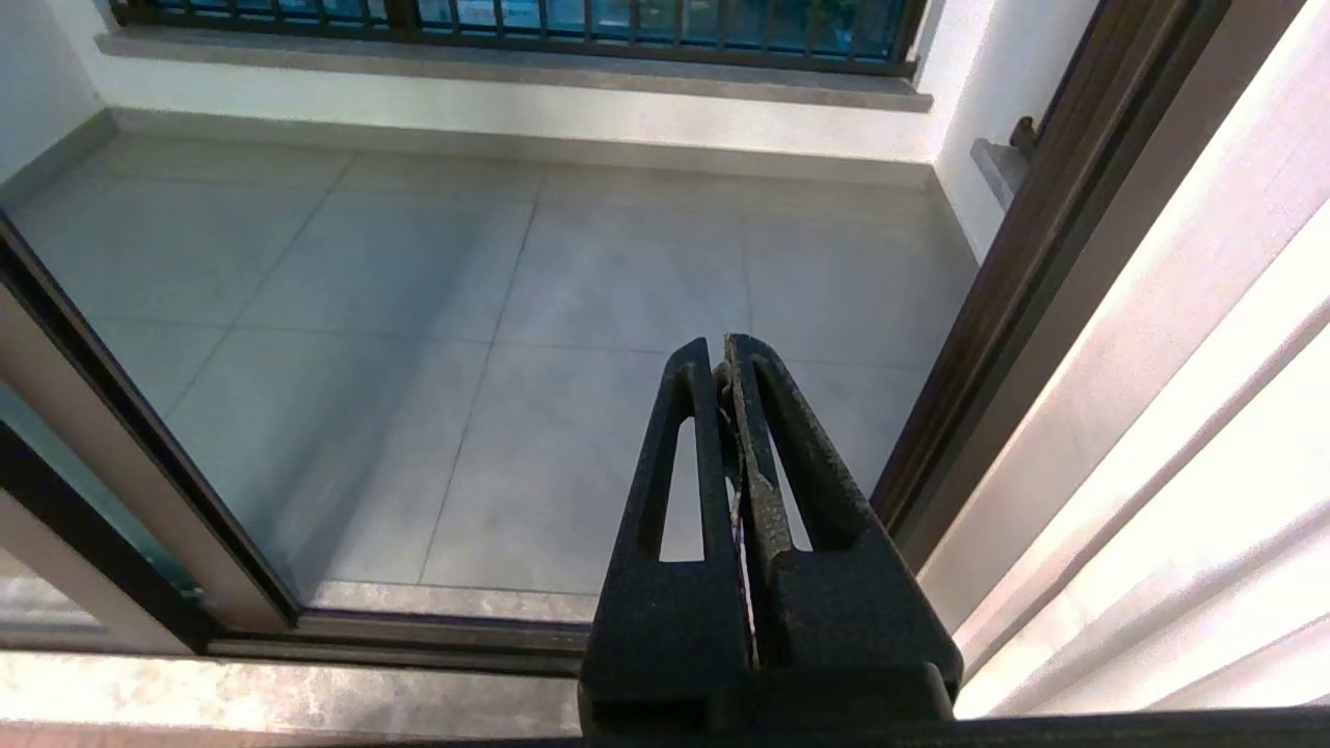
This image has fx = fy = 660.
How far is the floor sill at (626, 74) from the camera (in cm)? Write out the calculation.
Real span ≈ 237.9 cm
Endpoints: (97, 38), (931, 96)
Span in the image = √((931 − 97)² + (96 − 38)²) = 836 px
Depth = focal length × real span / span in the image = 660 × 237.9 / 836 = 187.8 cm
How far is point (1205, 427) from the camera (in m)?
0.395
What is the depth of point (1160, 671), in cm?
45.0
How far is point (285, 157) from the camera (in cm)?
195.5
